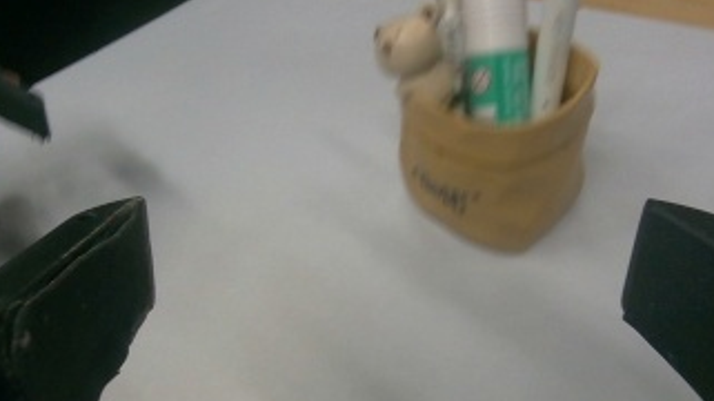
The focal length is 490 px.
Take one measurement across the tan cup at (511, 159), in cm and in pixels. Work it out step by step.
Actual size ≈ 8.1 cm
Edges: (411, 193), (584, 136)
Size in the image = √((584 - 411)² + (193 - 136)²) = 182 px
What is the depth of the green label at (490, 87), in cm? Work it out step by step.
Actual size ≈ 2.4 cm
Edges: (468, 89), (528, 86)
Size in the image = √((528 - 468)² + (89 - 86)²) = 60 px
Distance = focal length × actual size / size in the image = 490 × 2.4 / 60 = 19.6 cm
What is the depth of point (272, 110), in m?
0.356
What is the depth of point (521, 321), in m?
0.200
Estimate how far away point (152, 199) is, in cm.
31.5
